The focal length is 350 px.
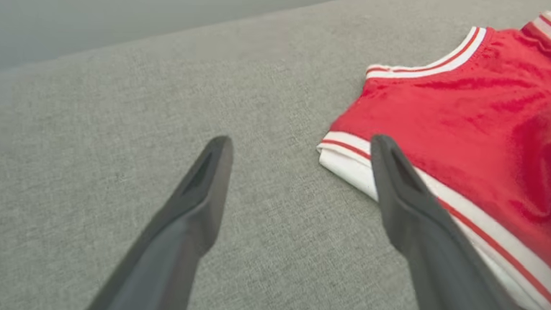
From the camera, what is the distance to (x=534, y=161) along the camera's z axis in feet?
0.67

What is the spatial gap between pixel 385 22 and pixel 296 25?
9.4 cm

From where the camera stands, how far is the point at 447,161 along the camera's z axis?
0.21 meters

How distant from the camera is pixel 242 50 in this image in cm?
30.4

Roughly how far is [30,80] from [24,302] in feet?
0.58

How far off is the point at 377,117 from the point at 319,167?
5.6 centimetres

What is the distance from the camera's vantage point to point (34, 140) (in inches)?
8.99

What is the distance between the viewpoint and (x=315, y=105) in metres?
0.26

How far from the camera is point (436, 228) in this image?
0.07 meters

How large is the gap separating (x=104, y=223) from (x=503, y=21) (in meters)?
0.42

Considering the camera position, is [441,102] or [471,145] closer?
[471,145]

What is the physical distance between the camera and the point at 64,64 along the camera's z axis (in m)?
0.29

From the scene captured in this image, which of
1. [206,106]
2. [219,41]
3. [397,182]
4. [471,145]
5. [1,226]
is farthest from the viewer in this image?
[219,41]

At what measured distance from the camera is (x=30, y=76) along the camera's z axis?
27.7 centimetres

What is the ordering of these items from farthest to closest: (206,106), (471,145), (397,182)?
(206,106), (471,145), (397,182)

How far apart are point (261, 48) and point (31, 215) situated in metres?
0.21

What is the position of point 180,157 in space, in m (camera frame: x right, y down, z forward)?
(-0.059, 0.001, 0.224)

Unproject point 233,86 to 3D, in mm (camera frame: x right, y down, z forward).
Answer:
(-32, -54, 269)

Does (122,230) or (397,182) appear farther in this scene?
(122,230)

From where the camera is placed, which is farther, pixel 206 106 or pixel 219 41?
pixel 219 41

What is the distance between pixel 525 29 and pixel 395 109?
0.708ft

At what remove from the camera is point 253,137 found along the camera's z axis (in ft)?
0.78

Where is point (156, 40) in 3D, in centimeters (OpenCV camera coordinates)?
(-10.9, -10.6, 31.8)
